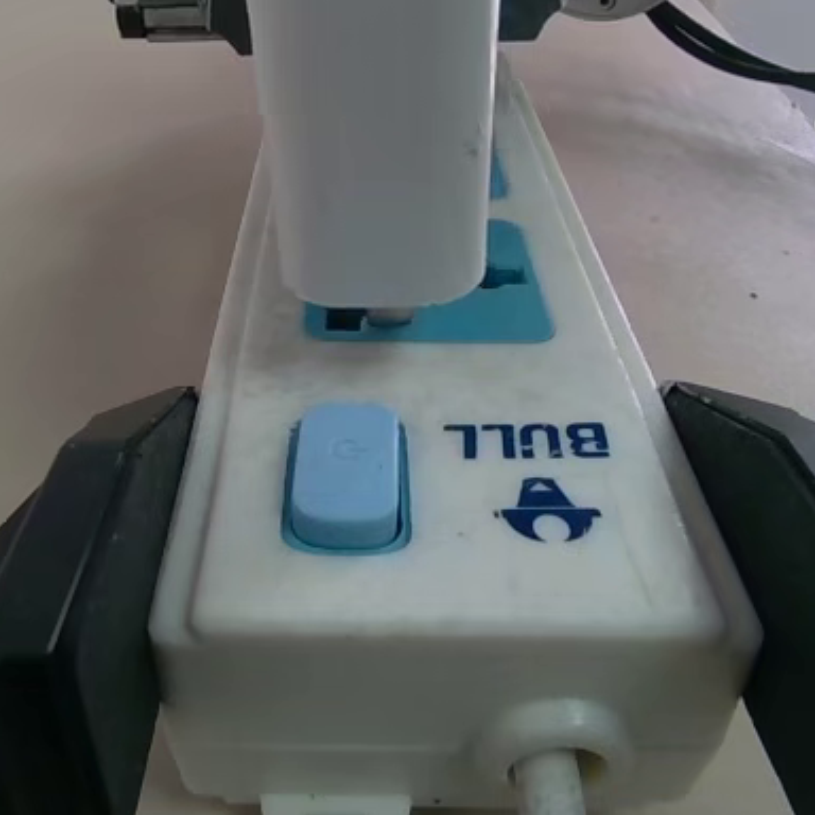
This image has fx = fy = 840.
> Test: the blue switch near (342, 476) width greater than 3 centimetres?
no
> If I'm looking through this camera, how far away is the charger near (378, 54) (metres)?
0.074
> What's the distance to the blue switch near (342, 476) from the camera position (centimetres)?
8.5
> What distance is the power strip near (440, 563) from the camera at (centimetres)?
8.0
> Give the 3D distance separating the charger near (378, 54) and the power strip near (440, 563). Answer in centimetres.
4.7
